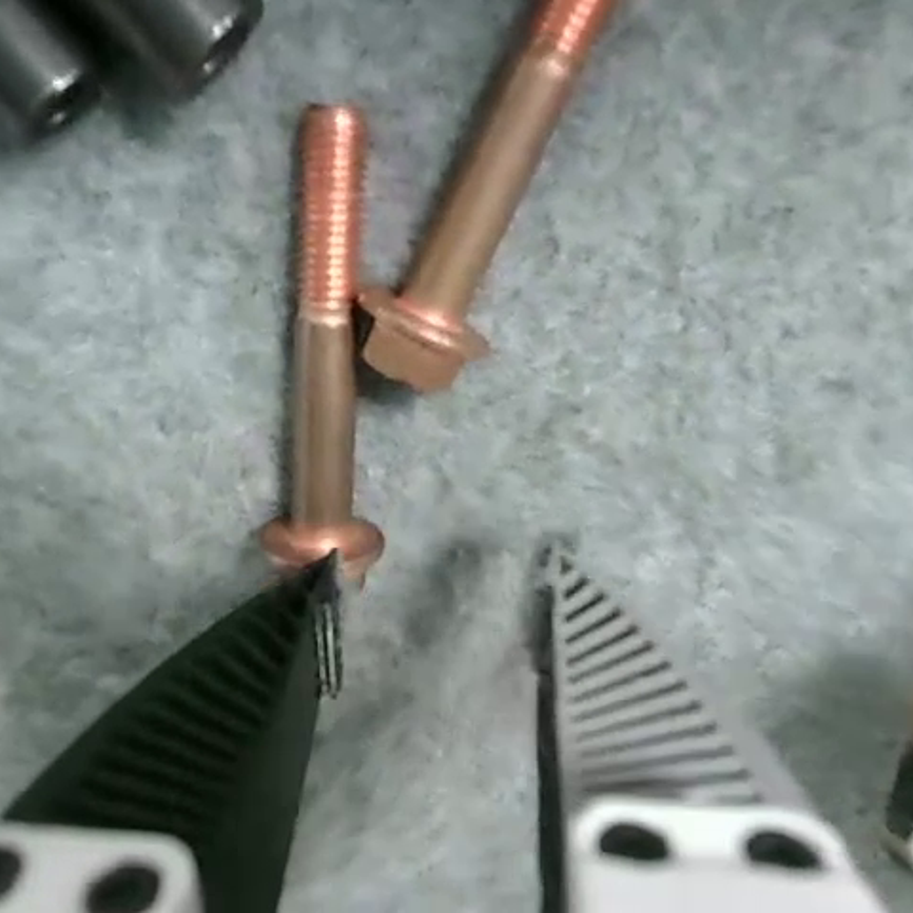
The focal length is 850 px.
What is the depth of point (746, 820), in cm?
7.5
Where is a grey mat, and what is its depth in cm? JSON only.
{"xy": [771, 343], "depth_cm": 13.3}
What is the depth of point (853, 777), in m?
0.166
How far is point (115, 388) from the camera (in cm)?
13.9
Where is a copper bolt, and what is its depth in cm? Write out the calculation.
Location: (324, 364)
Edge pixels: (320, 558), (363, 122)
Apparent size = √((363 − 320)² + (558 − 122)²) = 438 px
Real size ≈ 6.4 cm
Distance from the camera = focal length × real size ÷ apparent size = 850 × 6.4 ÷ 438 = 12.4 cm
